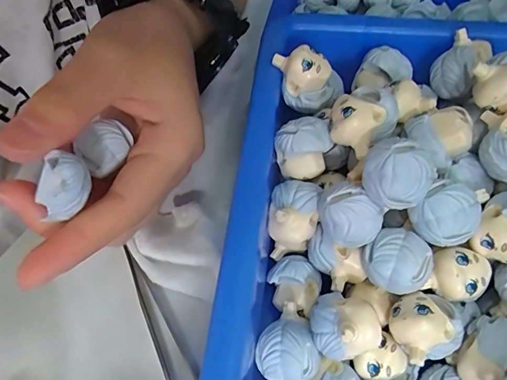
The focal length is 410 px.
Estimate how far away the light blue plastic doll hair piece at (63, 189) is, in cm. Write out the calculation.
Endpoints: (61, 149), (61, 221)
Physical size ≈ 2.4 cm
Size in the image = 221 − 149 = 72 px
Depth = focal length × physical size ÷ size in the image = 410 × 2.4 ÷ 72 = 13.7 cm
